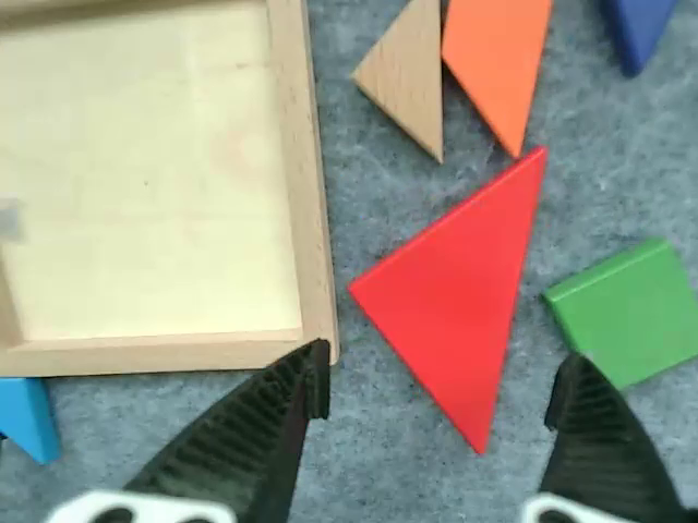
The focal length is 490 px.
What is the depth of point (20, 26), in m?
0.143
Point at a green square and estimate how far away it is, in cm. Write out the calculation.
Position in the image: (627, 312)
Endpoints: (602, 260), (658, 372)
Apparent size = sqrt((658 - 602)**2 + (372 - 260)**2) = 125 px
Actual size ~ 3.5 cm
Distance from the camera = focal length * actual size / apparent size = 490 * 3.5 / 125 = 13.7 cm
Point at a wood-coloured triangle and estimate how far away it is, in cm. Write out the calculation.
Position in the image: (410, 70)
Endpoints: (356, 82), (441, 81)
Apparent size = sqrt((441 - 356)**2 + (82 - 81)**2) = 85 px
Actual size ~ 2.3 cm
Distance from the camera = focal length * actual size / apparent size = 490 * 2.3 / 85 = 13.3 cm
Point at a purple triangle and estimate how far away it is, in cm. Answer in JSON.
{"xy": [638, 21], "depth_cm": 12.0}
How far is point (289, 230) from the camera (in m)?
0.151
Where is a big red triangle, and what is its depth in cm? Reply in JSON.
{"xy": [457, 293], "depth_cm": 14.2}
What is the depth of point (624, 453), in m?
0.084
